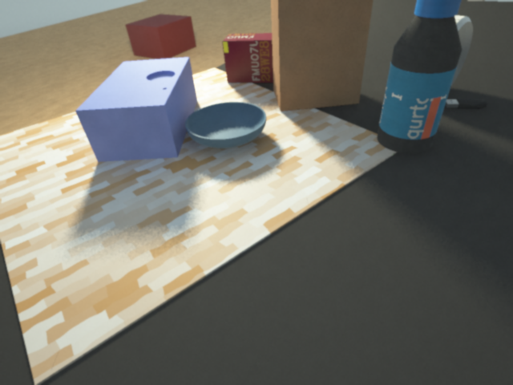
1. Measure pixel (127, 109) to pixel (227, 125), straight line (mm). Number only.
108
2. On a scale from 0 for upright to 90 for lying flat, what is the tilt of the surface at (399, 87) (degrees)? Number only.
0
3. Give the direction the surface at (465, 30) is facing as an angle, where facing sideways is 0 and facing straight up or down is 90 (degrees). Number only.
0
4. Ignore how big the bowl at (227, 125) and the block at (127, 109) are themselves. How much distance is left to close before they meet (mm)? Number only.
6
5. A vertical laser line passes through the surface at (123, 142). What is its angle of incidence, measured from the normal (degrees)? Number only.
90
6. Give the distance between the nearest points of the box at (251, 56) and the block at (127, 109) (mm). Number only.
65
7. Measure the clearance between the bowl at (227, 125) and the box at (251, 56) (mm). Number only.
109
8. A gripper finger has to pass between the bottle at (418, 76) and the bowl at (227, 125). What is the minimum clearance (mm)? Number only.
110
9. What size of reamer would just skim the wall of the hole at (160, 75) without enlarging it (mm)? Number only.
31
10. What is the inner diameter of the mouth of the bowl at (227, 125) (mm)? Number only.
80
